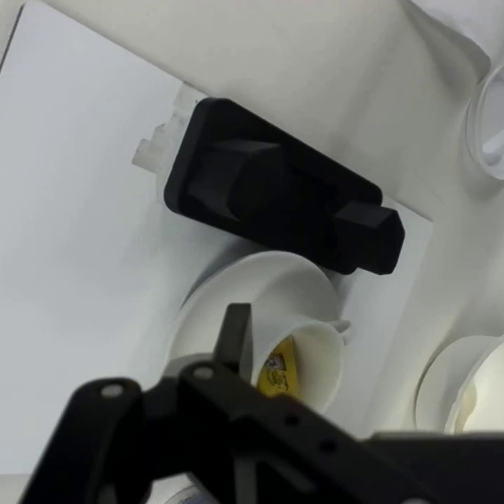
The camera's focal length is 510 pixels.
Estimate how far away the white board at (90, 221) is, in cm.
23.4
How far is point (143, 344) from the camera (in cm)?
26.8
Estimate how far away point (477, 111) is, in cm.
39.3
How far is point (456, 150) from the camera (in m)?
0.405
